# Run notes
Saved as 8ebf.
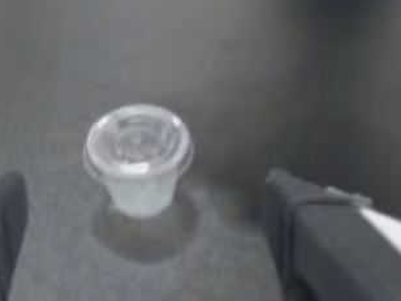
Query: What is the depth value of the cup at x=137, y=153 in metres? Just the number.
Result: 0.345
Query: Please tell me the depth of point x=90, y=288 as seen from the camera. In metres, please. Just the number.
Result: 0.337
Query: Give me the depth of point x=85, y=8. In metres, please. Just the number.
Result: 0.498
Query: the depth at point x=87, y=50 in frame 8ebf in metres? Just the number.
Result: 0.465
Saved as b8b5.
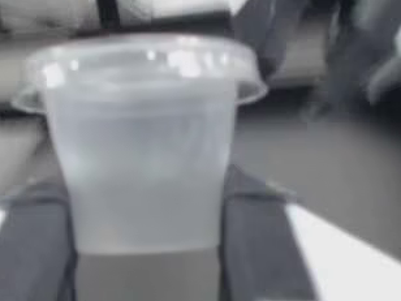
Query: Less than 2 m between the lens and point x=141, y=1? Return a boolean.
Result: true
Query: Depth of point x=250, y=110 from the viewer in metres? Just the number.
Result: 0.642
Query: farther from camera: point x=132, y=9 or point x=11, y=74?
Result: point x=132, y=9
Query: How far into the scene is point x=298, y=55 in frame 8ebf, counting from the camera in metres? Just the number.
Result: 0.459
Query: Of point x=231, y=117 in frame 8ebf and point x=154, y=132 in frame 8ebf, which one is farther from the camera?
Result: point x=231, y=117 in frame 8ebf
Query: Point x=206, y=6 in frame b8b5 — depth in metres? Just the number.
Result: 0.919
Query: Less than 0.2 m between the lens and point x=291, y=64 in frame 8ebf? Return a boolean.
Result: false
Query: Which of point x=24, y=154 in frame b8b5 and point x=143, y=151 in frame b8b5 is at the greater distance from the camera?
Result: point x=24, y=154 in frame b8b5
